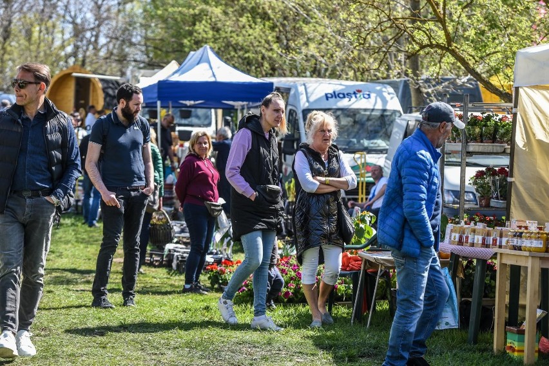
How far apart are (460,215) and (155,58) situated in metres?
54.9

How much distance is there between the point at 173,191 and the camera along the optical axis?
29055 mm

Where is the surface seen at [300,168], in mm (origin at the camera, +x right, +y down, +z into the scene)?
(218, -124, 12335)

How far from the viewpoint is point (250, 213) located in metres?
12.1

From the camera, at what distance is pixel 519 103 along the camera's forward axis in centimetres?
1263

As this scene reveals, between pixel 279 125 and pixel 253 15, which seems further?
pixel 253 15

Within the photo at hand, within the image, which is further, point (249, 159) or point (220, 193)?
point (220, 193)

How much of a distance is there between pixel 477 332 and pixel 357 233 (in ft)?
13.4

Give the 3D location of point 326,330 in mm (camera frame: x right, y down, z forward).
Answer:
(439, 1248, 12481)

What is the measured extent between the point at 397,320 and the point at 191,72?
17.0 m

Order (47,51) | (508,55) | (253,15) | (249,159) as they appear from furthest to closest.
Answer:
(47,51), (253,15), (508,55), (249,159)

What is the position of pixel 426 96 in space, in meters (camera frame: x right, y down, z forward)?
(3.16, -1.79, 30.64)

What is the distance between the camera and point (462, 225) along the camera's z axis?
39.8 ft

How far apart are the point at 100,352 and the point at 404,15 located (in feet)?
62.4

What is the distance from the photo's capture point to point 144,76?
44262 millimetres

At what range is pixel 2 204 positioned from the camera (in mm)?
9942

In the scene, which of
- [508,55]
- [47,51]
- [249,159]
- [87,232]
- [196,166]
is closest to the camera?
[249,159]

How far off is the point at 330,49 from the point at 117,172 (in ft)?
69.4

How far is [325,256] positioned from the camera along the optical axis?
12.6m

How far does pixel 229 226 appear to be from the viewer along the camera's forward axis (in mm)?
19120

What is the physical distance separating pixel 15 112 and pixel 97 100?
44.3m

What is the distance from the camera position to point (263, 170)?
1232cm

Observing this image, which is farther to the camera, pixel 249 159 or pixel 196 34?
pixel 196 34
